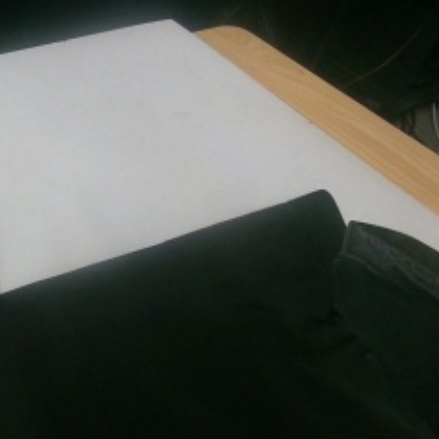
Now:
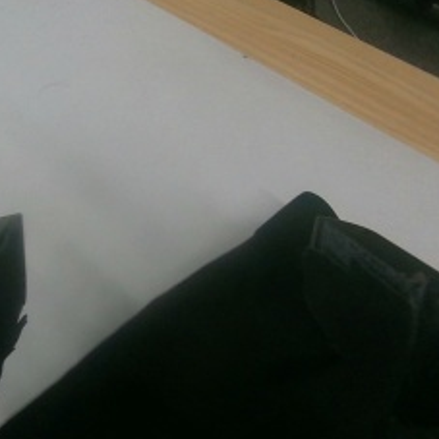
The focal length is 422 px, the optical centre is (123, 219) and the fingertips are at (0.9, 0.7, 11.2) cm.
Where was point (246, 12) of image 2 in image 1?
[322, 101]
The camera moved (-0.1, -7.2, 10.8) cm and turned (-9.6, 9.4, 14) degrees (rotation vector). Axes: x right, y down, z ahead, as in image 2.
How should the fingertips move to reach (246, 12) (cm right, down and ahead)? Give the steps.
Same point in image 1: (322, 101)
Lens distortion: small
Without the rotation = (322, 101) rotated by (9.6, -9.4, -14) degrees = (211, -8)
Shift in x = 211 - 246 = -35 px
Pixels from centre = 211 - 123 = 88 px
Depth = (focal length · move right - pixels from centre · move ahead) / shift = (422 · (-0.1) - 88 · 10.8) / (-35) = (-42.2 - 950.4) / (-35) = -992.6 / (-35) = 28.4 cm
Right of the camera ≈ 8.4 cm
Down from the camera ≈ -14.0 cm
Offset = (right, down, depth) - fingertips = (8.4, -14.0, 28.4) - (0.9, 0.7, 11.2) = (7.5, -14.7, 17.2) cm
Between the fingers? no
